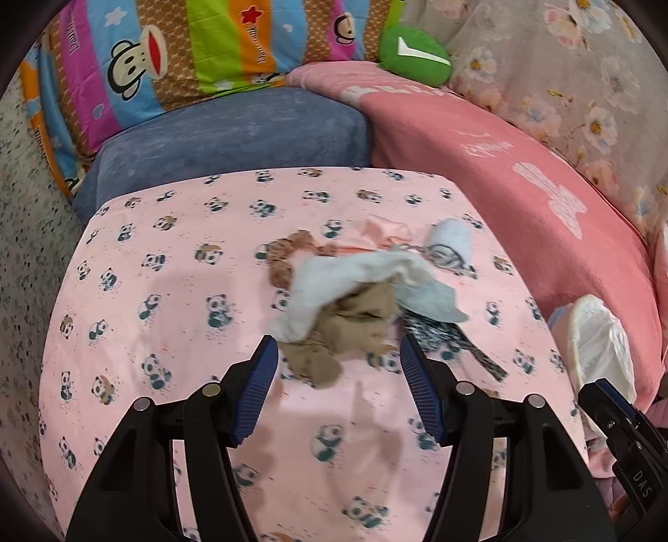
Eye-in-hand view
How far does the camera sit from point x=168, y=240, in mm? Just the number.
266
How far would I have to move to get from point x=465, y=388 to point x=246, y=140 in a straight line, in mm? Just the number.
552
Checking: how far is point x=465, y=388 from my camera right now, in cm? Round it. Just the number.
7
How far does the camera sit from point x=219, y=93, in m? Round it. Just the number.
0.61
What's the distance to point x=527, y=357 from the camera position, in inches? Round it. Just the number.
9
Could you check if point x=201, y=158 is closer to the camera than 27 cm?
Nope.
